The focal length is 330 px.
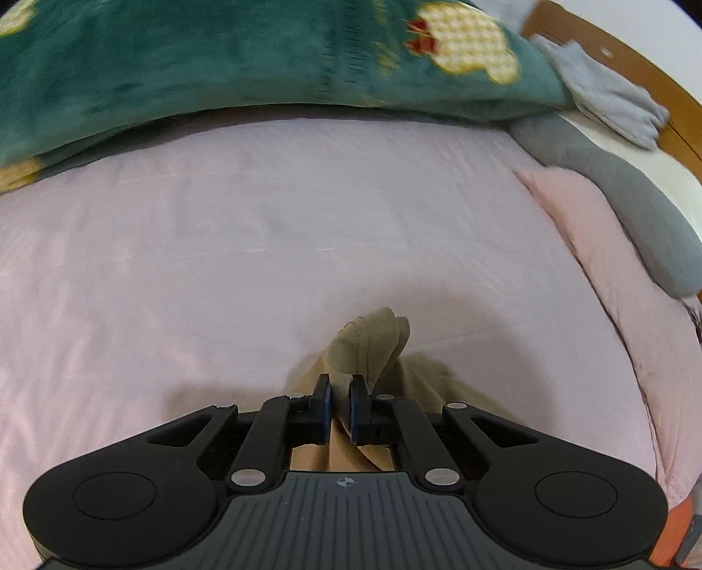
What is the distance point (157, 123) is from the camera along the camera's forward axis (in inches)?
14.63

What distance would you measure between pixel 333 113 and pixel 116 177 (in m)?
0.35

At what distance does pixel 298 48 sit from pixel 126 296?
0.35 metres

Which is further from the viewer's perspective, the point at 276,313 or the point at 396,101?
the point at 396,101

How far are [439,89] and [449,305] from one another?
0.36 m

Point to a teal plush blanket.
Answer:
(220,57)

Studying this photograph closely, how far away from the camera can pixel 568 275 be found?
41.5 centimetres

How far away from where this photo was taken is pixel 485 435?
74 mm

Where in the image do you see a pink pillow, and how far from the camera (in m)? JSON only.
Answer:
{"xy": [614, 281], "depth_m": 0.422}

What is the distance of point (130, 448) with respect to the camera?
60 mm

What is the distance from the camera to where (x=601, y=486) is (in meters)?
0.05

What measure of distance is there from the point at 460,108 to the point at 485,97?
0.198 ft

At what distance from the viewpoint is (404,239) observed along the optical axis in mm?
356

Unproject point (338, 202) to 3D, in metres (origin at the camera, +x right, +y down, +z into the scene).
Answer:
(-0.015, -0.110, 0.364)

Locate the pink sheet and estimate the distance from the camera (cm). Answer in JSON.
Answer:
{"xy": [220, 263], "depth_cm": 28.1}

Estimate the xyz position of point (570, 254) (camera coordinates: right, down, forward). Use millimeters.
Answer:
(361, -74, 451)

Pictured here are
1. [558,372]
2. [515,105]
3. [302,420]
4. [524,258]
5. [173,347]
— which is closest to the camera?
[302,420]

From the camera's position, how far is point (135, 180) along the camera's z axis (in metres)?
0.31

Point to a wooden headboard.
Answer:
(650, 83)

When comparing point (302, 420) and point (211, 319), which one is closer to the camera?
point (302, 420)

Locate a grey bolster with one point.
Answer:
(636, 211)

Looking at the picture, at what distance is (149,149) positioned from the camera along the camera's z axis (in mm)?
349
